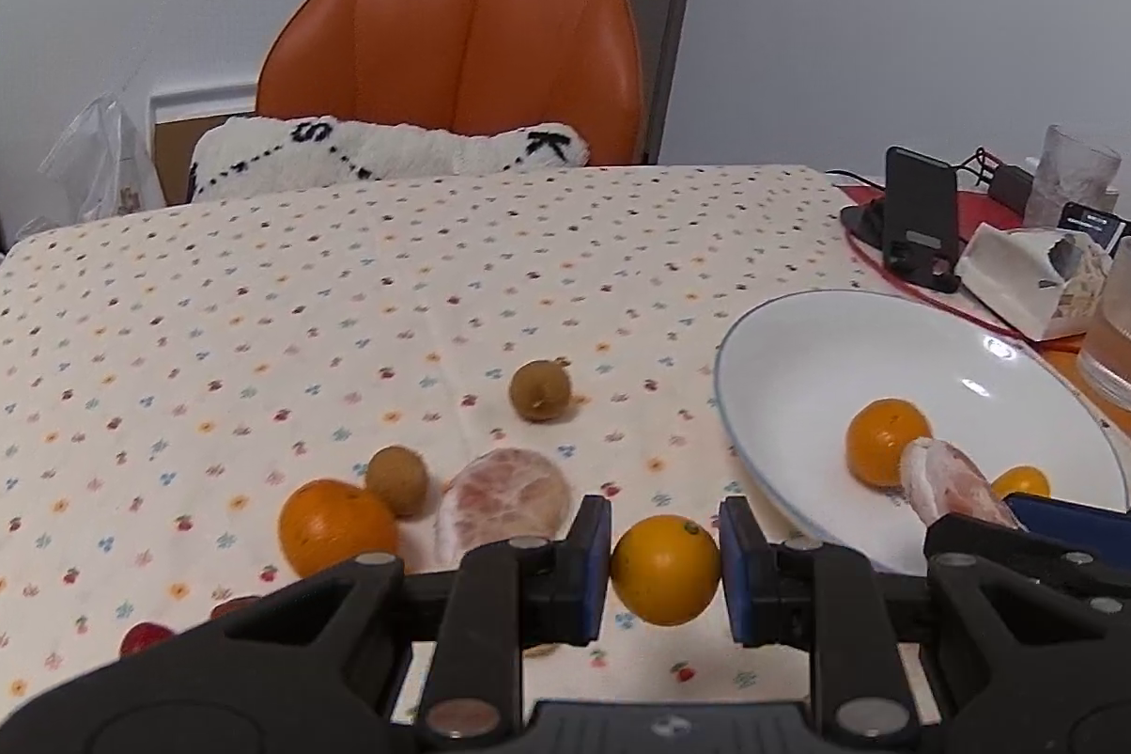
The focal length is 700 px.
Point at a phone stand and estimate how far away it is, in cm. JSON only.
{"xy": [921, 218], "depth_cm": 51.1}
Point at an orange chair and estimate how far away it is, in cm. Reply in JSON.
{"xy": [460, 49], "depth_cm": 78.1}
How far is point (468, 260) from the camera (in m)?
0.419
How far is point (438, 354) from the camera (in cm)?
33.8
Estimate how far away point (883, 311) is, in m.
0.378
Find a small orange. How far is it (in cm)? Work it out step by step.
Pixel: (667, 571)
Opposite edges: (666, 514), (666, 626)
Size in pixels = 626 - 514 = 112 px
Real size ≈ 2.3 cm
Depth = focal length * real size / size in pixels = 700 * 2.3 / 112 = 14.4 cm
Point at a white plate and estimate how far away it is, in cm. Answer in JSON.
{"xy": [798, 340], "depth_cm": 35.5}
